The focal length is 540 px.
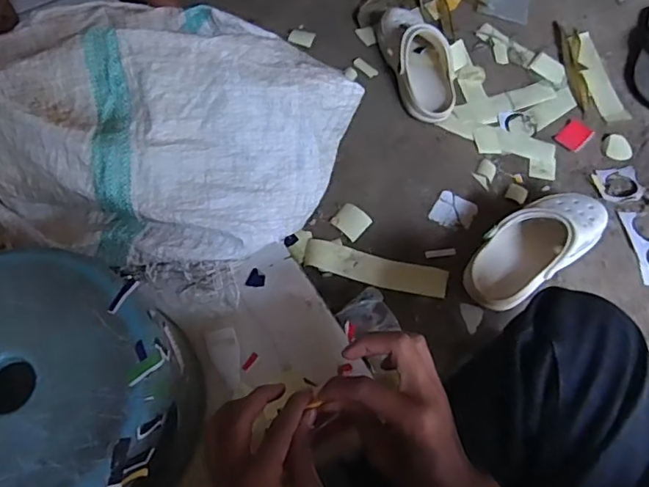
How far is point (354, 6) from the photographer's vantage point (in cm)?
101.9

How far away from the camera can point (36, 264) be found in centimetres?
44.3

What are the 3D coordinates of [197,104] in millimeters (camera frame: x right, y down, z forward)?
(-127, -139, 543)

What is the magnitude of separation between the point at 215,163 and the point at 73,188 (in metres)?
0.136

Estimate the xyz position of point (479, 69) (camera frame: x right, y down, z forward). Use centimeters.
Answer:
(27.8, -31.3, 97.4)

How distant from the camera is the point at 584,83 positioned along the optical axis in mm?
956

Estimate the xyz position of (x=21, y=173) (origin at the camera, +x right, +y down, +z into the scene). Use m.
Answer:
(-0.292, -0.068, 0.524)

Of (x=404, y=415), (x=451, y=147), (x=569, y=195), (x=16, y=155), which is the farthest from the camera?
(x=451, y=147)

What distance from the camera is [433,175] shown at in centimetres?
84.5

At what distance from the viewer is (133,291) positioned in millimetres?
445

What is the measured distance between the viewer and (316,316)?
61.3 cm

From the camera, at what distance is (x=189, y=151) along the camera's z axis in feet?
1.784

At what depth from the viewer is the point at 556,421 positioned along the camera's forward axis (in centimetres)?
46.1

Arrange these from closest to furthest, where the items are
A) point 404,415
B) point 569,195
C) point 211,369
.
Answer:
1. point 404,415
2. point 211,369
3. point 569,195

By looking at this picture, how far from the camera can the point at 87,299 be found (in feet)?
1.445

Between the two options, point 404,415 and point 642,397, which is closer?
point 404,415

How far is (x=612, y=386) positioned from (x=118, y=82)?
20.68 inches

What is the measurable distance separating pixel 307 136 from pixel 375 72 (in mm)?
392

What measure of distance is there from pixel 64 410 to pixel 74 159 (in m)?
0.226

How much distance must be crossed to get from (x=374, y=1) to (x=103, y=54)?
648 millimetres

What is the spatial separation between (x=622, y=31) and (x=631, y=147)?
26.7cm

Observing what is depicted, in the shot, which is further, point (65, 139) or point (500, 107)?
point (500, 107)

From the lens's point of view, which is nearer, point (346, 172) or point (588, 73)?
point (346, 172)
